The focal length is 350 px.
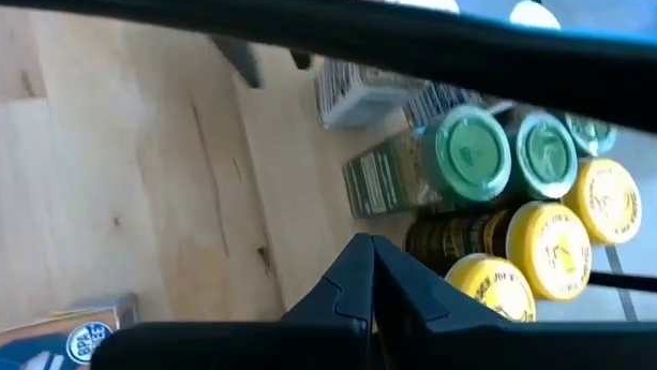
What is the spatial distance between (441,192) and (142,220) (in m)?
0.201

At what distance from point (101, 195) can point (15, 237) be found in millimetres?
51

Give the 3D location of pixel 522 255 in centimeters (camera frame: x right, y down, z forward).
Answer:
(9.2, 3.4, 16.1)

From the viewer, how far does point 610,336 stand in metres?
0.033

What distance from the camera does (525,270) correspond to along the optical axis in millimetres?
160

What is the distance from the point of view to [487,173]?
15.8 centimetres

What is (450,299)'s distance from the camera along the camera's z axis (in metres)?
0.063

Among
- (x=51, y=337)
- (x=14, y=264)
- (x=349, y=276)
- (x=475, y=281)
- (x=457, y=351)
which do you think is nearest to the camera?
(x=457, y=351)

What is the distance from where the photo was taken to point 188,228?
25.2 cm

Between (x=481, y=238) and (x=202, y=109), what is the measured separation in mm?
217

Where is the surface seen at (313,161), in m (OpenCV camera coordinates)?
(-0.010, -0.017, 0.245)

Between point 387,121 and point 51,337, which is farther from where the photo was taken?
point 387,121

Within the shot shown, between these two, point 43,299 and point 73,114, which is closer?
point 43,299

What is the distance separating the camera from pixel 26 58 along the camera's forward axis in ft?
0.776

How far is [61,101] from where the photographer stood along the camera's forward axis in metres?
0.239

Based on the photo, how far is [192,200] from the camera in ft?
0.841

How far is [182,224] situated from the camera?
0.252 m

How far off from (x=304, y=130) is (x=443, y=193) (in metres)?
0.118

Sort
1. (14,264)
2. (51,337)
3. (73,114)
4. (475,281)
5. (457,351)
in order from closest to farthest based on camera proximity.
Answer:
(457,351) < (475,281) < (51,337) < (14,264) < (73,114)

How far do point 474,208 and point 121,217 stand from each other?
233mm

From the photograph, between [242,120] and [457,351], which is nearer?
[457,351]

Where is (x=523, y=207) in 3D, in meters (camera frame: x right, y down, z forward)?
(0.100, 0.012, 0.174)

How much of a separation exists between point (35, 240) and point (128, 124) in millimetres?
93
